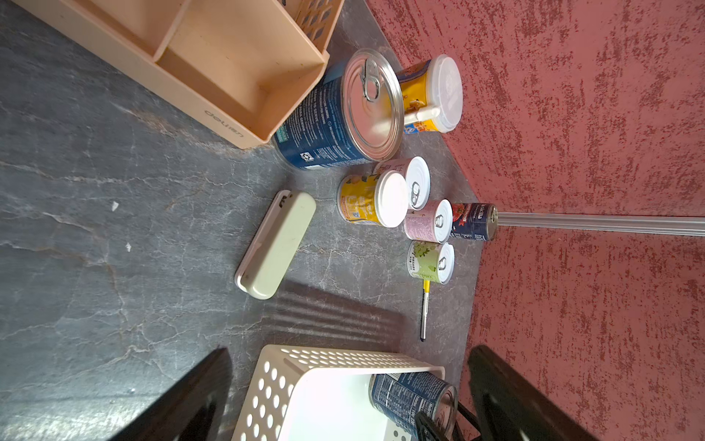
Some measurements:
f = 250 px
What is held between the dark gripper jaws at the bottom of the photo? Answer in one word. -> Nothing
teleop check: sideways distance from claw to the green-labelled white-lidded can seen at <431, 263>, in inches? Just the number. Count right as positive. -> 6
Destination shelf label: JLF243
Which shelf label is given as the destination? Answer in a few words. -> Shelf label JLF243
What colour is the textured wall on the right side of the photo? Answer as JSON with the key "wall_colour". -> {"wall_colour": "red"}
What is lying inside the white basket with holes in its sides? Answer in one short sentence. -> A blue can is lying in the white basket.
